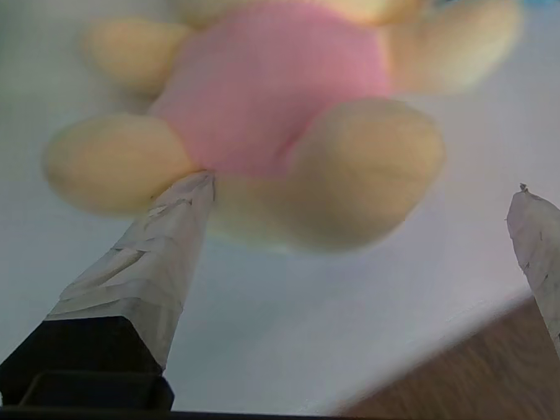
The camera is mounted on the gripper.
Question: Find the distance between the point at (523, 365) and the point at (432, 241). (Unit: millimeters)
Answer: 696 mm.

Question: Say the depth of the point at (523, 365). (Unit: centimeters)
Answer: 70.1 cm.

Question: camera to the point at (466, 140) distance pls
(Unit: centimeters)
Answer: 21.3 cm.

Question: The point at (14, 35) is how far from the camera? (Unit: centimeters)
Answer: 20.2 cm.

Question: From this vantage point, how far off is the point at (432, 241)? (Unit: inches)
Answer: 7.3 in.

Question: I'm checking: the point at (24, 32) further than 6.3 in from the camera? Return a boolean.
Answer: True

